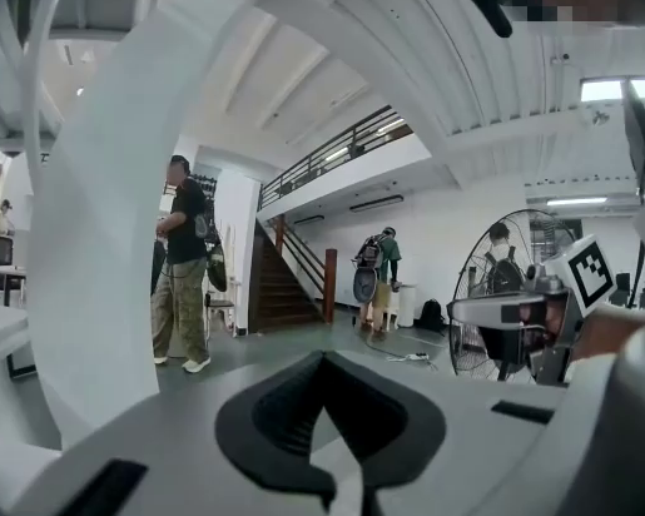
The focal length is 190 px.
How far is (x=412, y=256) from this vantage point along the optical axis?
328.9cm

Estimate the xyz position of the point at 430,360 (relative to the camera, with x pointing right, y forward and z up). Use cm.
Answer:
(112.5, 166.4, -106.5)

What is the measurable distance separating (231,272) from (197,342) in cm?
143.2

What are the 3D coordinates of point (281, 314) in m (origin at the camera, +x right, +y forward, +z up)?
(-0.651, 2.851, -0.900)

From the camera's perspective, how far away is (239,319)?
2.241 m

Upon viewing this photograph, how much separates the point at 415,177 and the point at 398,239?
3.959ft

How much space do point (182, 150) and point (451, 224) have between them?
6.903 meters

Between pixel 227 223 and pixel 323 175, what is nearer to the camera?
pixel 227 223

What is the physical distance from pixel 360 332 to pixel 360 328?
0.223 metres

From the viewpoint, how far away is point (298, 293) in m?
3.581

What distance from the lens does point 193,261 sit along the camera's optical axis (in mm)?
1251

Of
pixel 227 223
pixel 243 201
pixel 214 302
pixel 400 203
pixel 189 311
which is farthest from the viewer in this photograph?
pixel 400 203

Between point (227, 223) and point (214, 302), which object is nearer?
point (214, 302)

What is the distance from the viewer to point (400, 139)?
2.278 meters

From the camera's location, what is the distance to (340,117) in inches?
197.51

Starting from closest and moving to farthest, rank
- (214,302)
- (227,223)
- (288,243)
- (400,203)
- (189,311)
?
(189,311), (214,302), (227,223), (400,203), (288,243)

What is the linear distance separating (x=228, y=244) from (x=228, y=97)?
5.136m

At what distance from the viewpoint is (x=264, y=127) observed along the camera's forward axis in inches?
220.00

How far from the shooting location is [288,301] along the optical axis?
3238mm

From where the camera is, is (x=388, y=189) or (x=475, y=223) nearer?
(x=475, y=223)

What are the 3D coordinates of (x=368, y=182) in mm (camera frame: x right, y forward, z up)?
(759, 2917, 1245)

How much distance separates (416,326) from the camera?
300.6 centimetres

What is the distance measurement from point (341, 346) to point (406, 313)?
1.520 m
